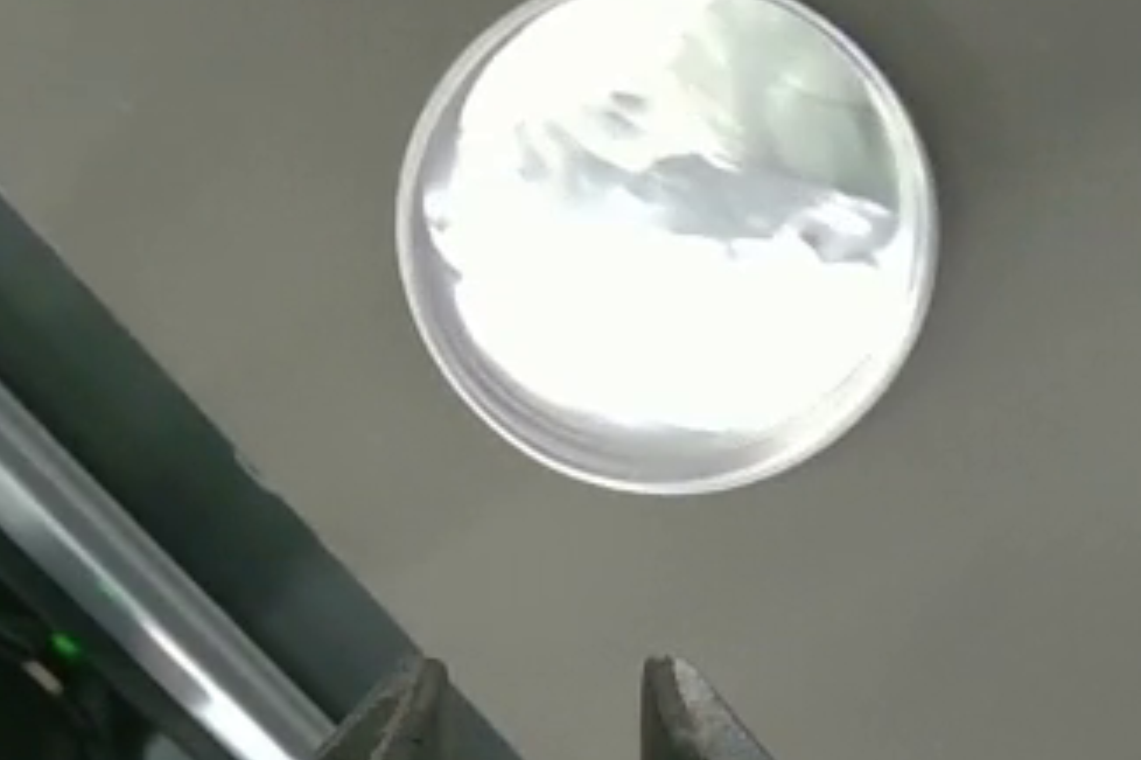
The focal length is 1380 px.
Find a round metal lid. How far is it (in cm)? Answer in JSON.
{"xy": [666, 197], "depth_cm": 22.9}
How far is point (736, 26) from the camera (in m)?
0.214
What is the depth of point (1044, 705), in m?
0.271
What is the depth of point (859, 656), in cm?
26.9
